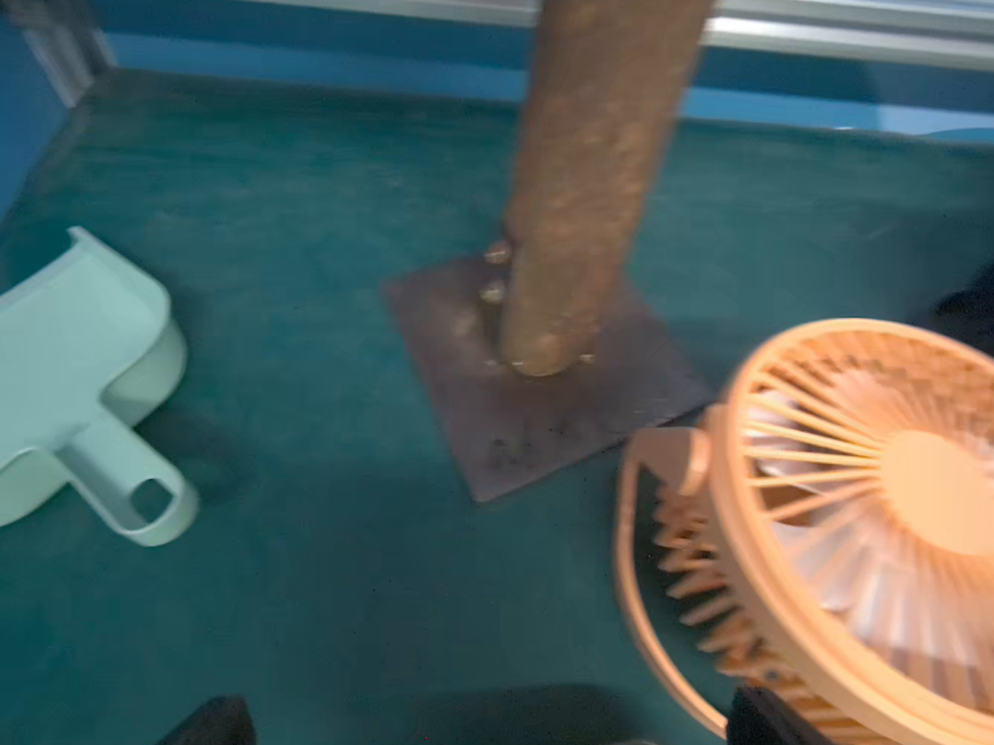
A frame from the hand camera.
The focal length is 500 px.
Q: What's the distance from the claw tips to the orange desk fan seen at column 919, row 558 in mm? Roughly is fine.
A: 139
